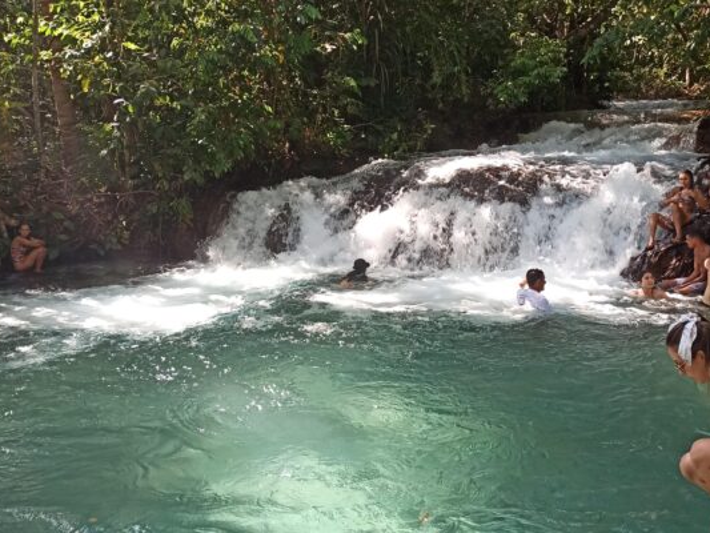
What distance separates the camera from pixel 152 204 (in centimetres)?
1205

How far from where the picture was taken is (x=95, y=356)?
264 inches

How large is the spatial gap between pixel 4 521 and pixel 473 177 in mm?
8311

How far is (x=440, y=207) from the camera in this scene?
35.4 feet

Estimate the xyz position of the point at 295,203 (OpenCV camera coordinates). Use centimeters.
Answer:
(-102, -108, 1220)

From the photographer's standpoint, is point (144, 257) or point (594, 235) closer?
point (594, 235)

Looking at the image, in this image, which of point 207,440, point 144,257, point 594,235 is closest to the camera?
point 207,440

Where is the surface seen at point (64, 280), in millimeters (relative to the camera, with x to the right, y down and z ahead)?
(-4247, 205, 10539)

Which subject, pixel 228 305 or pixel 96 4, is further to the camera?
pixel 96 4

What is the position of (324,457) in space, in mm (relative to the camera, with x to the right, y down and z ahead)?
(-198, 1238, 4630)

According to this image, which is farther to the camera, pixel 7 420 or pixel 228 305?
pixel 228 305

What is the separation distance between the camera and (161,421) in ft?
17.2

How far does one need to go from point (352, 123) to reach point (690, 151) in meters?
6.28

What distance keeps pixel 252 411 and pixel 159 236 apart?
754 centimetres

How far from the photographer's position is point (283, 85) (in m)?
12.6

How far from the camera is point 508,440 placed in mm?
4781

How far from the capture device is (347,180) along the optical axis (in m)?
12.4

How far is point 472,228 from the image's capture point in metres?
10.3

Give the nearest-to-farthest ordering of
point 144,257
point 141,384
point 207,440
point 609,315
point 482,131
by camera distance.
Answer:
point 207,440
point 141,384
point 609,315
point 144,257
point 482,131

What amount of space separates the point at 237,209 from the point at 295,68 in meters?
2.73

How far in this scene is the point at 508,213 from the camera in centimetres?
1015

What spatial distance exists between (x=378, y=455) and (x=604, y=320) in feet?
11.9

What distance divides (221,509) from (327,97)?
10.4 meters
